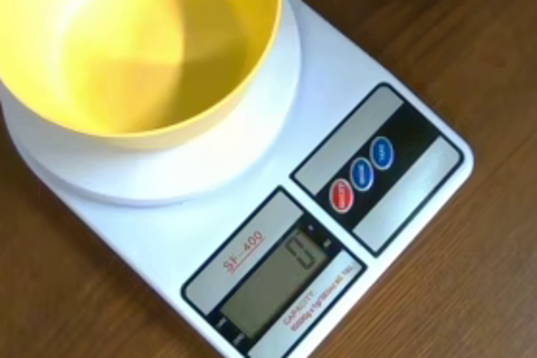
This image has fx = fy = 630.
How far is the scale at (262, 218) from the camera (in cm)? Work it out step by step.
True size ≈ 15.1 cm
Opposite edges: (121, 257), (333, 27)
Apparent size = √((333 − 121)² + (257 − 27)²) = 313 px
Depth = focal length × true size ÷ apparent size = 630 × 15.1 ÷ 313 = 30.4 cm
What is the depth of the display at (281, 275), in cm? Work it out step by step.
True size ≈ 5.1 cm
Opposite edges: (236, 324), (312, 242)
Apparent size = √((312 − 236)² + (324 − 242)²) = 112 px
Depth = focal length × true size ÷ apparent size = 630 × 5.1 ÷ 112 = 28.7 cm
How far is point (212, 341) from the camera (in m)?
0.279
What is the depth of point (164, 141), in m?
0.252
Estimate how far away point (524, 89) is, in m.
0.328
